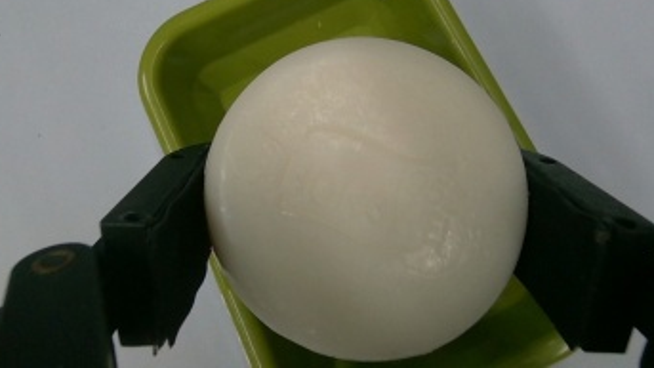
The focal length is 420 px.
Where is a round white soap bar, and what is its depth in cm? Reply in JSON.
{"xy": [367, 191], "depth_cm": 6.6}
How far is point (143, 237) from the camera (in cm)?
6.0
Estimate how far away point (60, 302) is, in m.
0.053
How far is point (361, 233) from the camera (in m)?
0.065
